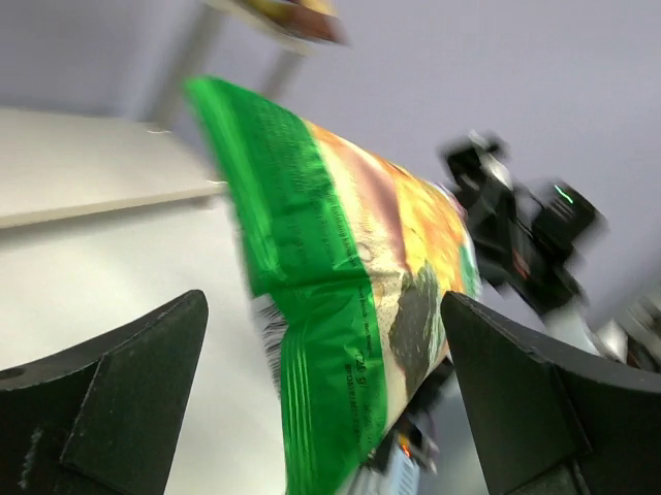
the spot at pixel (534, 428) z-depth - 86 mm.
the spot at pixel (256, 472) depth - 413 mm.
depth reading for the spot at pixel (629, 231) - 725 mm.
the spot at pixel (413, 317) camera range - 171 mm.
more remote of the spot at pixel (432, 347) and the spot at pixel (156, 123) - The spot at pixel (156, 123).
camera-to-spot at pixel (219, 127) distance - 165 mm.
